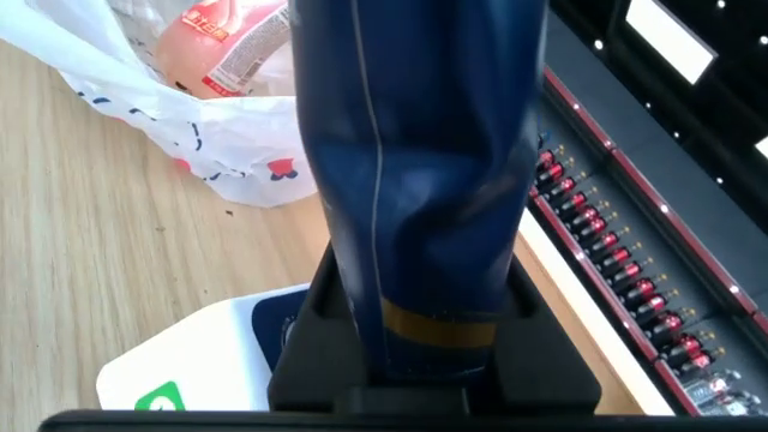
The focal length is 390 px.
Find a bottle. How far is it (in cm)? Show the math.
Position in the image: (708, 388)
Endpoints: (690, 397), (739, 373)
Size in the image = sqrt((739 - 690)^2 + (397 - 373)^2) = 55 px
Physical size: about 28.1 cm
Distance from the camera = focal length * physical size / size in the image = 390 * 28.1 / 55 = 199.3 cm
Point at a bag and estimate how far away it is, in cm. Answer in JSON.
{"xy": [231, 137], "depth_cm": 21.5}
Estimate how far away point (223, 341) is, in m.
0.13
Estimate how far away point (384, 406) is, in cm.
6.3
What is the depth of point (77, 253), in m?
0.16
